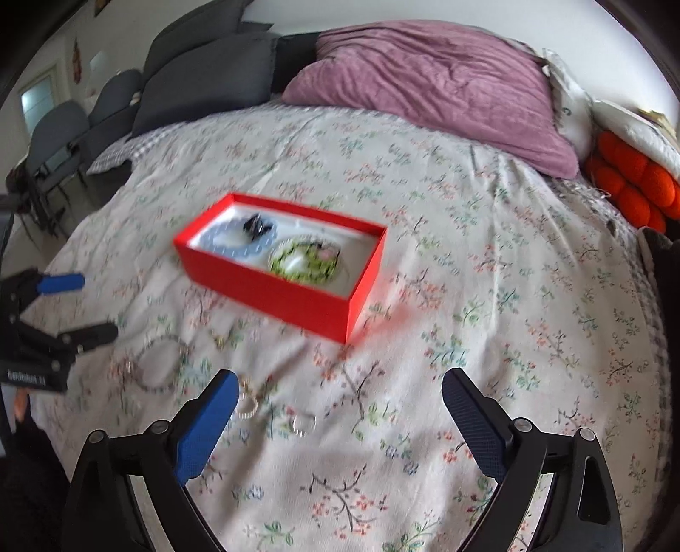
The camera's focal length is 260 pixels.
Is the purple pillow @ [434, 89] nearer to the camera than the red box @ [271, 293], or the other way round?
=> The red box
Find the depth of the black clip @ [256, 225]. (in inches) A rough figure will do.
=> About 9 in
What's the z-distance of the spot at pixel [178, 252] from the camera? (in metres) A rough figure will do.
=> About 0.21 m
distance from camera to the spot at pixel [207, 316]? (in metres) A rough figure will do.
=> About 0.22 m
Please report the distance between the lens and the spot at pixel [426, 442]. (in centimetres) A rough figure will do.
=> About 16 cm
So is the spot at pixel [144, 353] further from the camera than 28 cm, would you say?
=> No
